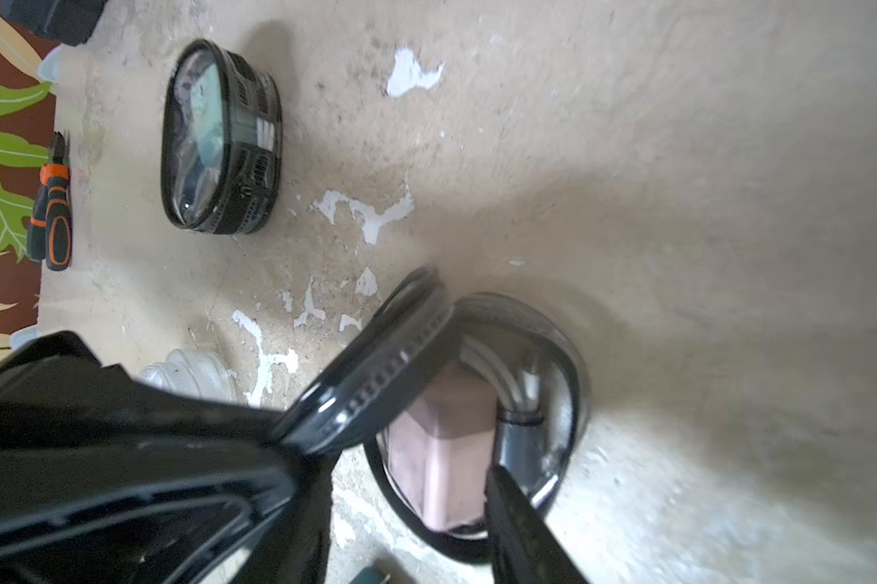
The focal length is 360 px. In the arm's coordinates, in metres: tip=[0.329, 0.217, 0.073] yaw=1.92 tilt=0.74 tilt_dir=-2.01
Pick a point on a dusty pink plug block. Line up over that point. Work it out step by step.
Dusty pink plug block: pixel (440, 451)
Going straight down, the gripper lands at: (449, 453)
Error right in the picture ≈ -0.003 m
Error up in the picture ≈ 0.000 m
Picture right, in the arm's axes = (cos(yaw), sin(yaw)) = (cos(1.92), sin(1.92)) = (-0.342, 0.940)
Picture up, in the arm's axes = (-sin(yaw), cos(yaw)) = (-0.940, -0.342)
Move = error right · picture right + error up · picture up = -0.003 · (-0.342, 0.940) + 0.000 · (-0.940, -0.342) = (0.001, -0.003) m
New position = tip + move = (0.329, 0.217) + (0.001, -0.003) = (0.330, 0.214) m
Length of the move = √(0.001² + (-0.003)²) = 0.003 m
Lined up already (within 0.02 m)? 0.003 < 0.02, so yes
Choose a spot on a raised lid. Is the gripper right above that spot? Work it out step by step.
Raised lid: pixel (378, 375)
Going straight down, the gripper lands at: (449, 453)
Error right in the picture ≈ 0.004 m
Error up in the picture ≈ 0.032 m
Picture right, in the arm's axes = (cos(yaw), sin(yaw)) = (cos(1.92), sin(1.92)) = (-0.342, 0.940)
Picture up, in the arm's axes = (-sin(yaw), cos(yaw)) = (-0.940, -0.342)
Move = error right · picture right + error up · picture up = 0.004 · (-0.342, 0.940) + 0.032 · (-0.940, -0.342) = (-0.031, -0.007) m
New position = tip + move = (0.329, 0.217) + (-0.031, -0.007) = (0.298, 0.210) m
Length of the move = √((-0.031)² + (-0.007)²) = 0.032 m
Lined up (within 0.02 m)? 0.032 ≥ 0.02, so no
